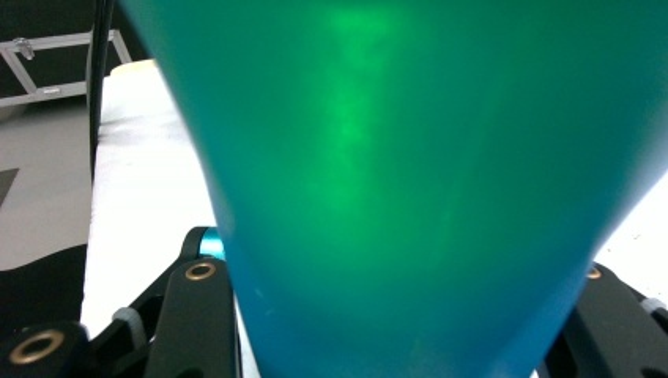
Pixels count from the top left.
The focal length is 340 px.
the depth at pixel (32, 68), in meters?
Somewhere near 1.379 m.

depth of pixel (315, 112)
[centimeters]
Its depth is about 4.3 cm.

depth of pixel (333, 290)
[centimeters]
Around 5.7 cm.

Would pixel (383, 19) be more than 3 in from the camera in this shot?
no

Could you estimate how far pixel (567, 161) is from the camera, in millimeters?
Approximately 45 mm.

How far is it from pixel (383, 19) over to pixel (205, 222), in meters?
Just about 0.196 m.

